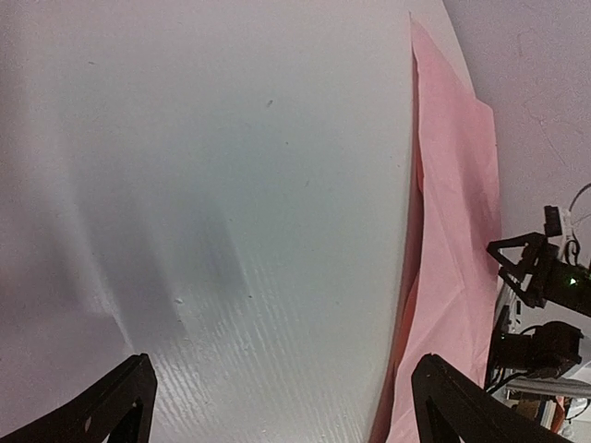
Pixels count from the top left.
| the pink paper at (456, 293) along-axis offset from the jaw tips | 19 cm |
| the pink paper at (456, 293) left-right offset relative to the gripper | 19 cm right |
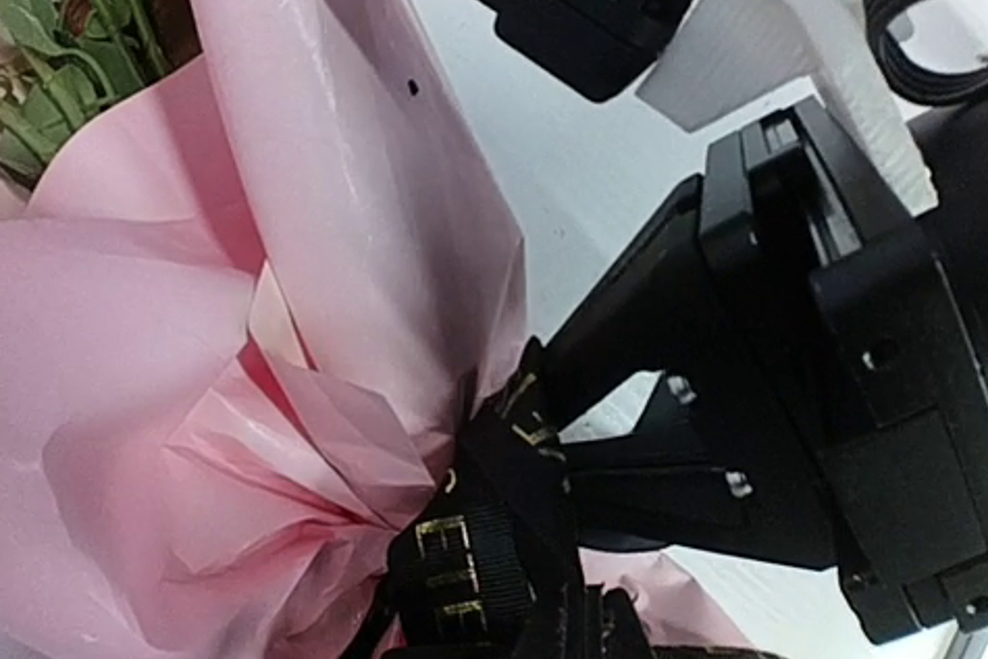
| the pink paper at (290, 327) along-axis offset from the jaw tips | 4 cm |
| the pink paper at (290, 327) left-right offset relative to the gripper | 6 cm left |
